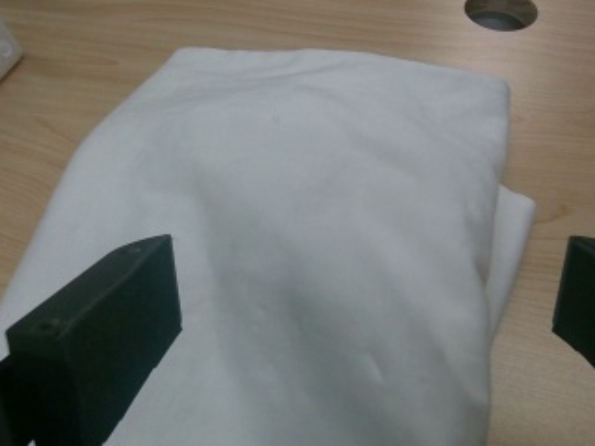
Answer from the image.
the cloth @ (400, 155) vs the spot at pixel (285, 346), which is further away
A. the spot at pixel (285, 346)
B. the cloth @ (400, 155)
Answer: B. the cloth @ (400, 155)
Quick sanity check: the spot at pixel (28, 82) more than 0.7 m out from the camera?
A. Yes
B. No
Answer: B. No
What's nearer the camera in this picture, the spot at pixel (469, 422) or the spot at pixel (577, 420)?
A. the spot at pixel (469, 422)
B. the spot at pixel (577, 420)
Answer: A. the spot at pixel (469, 422)
